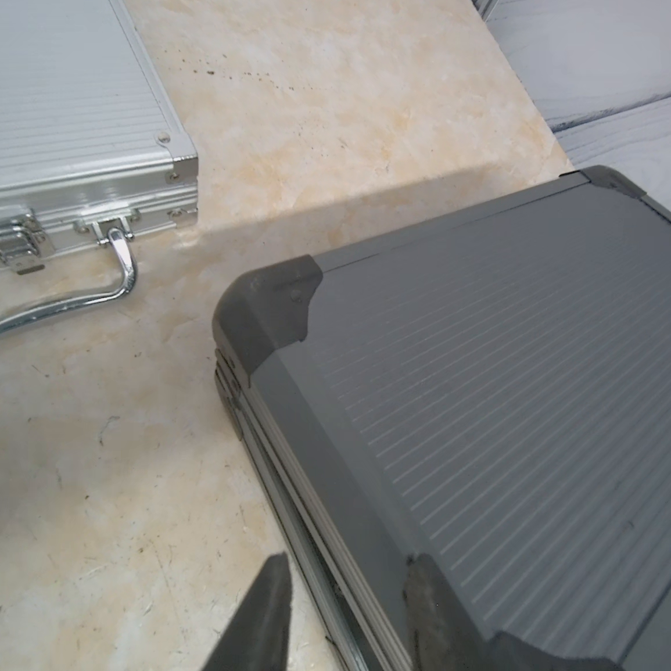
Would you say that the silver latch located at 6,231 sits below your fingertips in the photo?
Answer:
no
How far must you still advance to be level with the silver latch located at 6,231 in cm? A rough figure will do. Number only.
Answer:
13
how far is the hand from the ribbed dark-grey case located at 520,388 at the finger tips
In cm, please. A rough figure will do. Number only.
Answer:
12
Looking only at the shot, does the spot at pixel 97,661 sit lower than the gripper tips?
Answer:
yes
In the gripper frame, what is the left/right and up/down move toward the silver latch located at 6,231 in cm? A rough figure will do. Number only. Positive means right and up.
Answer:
-16, +4
